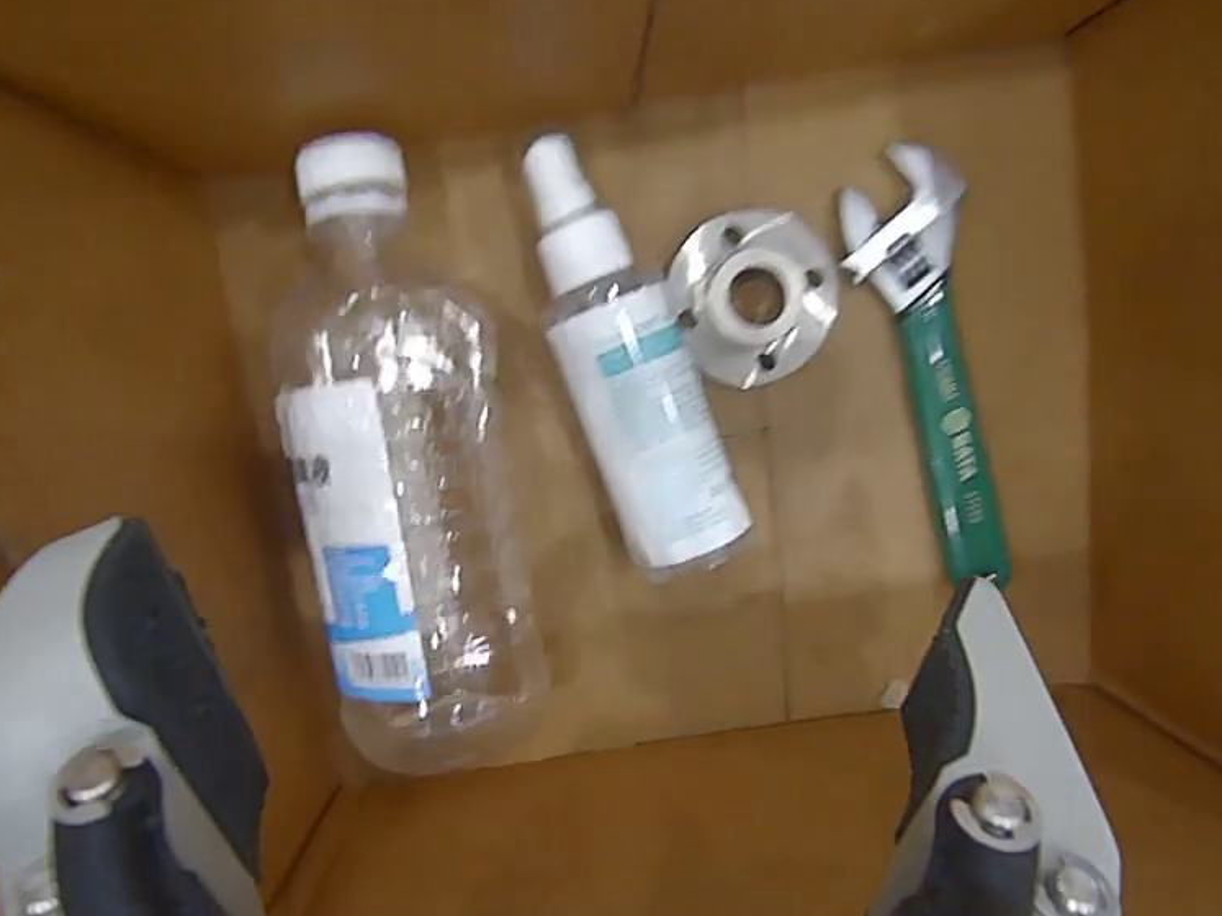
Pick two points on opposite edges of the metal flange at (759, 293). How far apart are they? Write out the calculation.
Physical span: about 5.6 cm
Endpoints: (731, 212), (788, 375)
Apparent span = sqrt((788 - 731)^2 + (375 - 212)^2) = 173 px
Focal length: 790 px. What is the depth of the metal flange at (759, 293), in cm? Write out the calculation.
Distance from the camera = focal length * physical span / apparent span = 790 * 5.6 / 173 = 25.6 cm
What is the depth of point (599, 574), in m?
0.284
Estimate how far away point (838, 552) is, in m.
0.283
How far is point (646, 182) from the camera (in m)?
0.257
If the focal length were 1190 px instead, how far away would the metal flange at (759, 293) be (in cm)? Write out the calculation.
Distance from the camera = focal length * physical span / apparent span = 1190 * 5.6 / 173 = 38.5 cm
